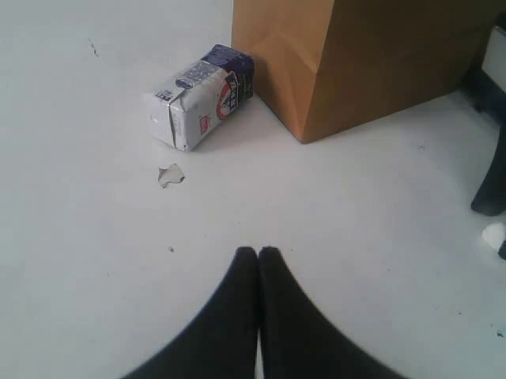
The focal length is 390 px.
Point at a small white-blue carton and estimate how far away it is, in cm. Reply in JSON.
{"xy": [201, 106], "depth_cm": 30.9}
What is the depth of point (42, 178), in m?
0.30
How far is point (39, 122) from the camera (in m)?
0.34
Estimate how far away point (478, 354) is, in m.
0.23
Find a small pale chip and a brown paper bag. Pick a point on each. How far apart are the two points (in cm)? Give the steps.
Small pale chip: at (171, 175), depth ≈ 30.9 cm
Brown paper bag: at (356, 63), depth ≈ 30.2 cm
Offset in the image plane ≈ 16.9 cm
Depth offset = 30.9 - 30.2 = 0.7 cm
Total distance = √(offset in the image plane² + depth offset²) = √(16.9² + 0.7²) = 16.9 cm
